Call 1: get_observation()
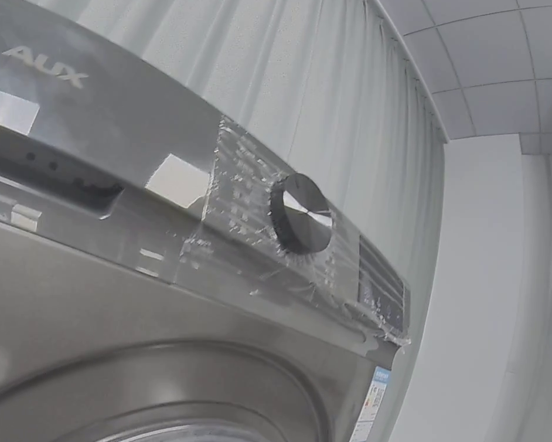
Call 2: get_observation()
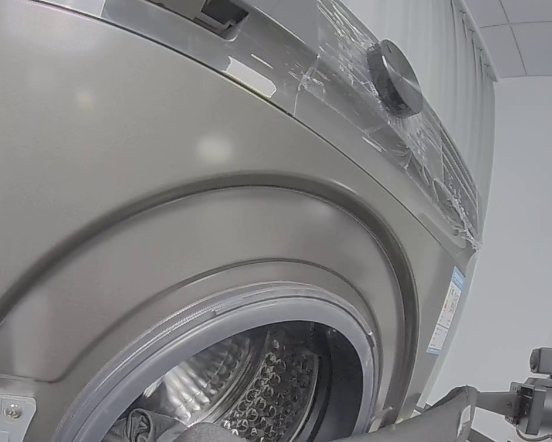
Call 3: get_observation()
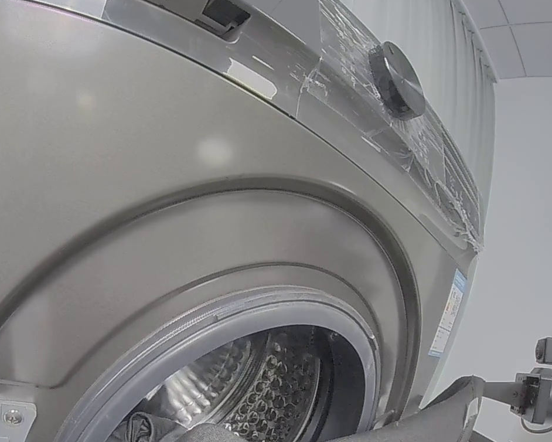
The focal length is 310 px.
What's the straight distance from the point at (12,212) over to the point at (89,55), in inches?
2.9
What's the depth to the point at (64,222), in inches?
4.1
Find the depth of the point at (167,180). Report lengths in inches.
5.3
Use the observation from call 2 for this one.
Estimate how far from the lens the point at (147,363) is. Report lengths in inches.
5.3
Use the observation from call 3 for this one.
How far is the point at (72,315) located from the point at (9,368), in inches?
1.6
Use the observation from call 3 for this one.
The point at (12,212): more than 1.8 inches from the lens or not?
Yes
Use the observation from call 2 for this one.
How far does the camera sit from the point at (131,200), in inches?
5.0
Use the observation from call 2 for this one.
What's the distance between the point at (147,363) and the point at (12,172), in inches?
4.5
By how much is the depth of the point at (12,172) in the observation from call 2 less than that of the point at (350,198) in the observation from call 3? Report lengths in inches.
4.9
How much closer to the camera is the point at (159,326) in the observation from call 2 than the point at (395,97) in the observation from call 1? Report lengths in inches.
73.8
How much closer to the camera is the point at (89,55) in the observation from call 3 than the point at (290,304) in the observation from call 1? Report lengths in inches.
4.9
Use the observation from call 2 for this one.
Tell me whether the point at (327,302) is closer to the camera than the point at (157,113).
No
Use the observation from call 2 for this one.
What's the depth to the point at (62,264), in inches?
4.3
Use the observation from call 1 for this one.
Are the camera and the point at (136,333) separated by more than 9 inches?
No
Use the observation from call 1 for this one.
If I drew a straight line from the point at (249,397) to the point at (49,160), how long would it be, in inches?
8.6
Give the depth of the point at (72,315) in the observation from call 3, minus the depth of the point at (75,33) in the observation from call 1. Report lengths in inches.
-1.0
